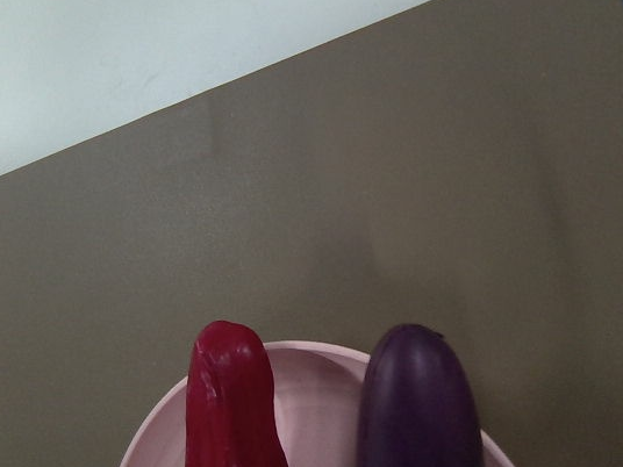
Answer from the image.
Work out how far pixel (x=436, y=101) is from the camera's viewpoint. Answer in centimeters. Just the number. 22.8
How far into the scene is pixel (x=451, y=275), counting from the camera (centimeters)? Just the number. 21.4
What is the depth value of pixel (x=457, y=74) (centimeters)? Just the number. 22.5
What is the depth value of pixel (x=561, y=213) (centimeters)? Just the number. 19.8
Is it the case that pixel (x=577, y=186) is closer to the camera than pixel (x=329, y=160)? yep
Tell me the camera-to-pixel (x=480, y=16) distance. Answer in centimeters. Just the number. 22.4
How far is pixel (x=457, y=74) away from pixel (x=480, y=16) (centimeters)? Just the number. 2.5
